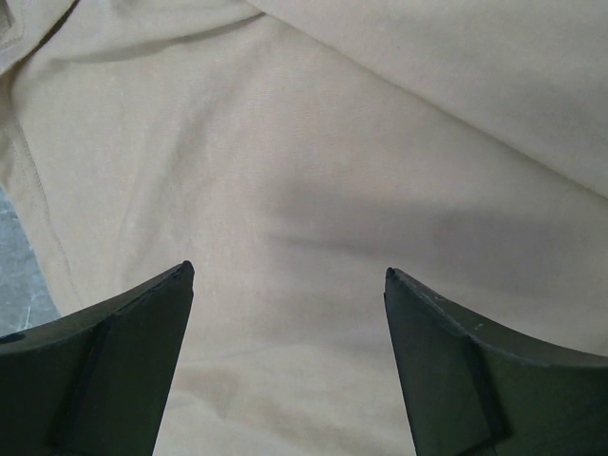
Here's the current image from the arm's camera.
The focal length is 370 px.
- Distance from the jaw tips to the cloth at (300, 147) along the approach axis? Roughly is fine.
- Roughly 0.07 m ahead of the tips.
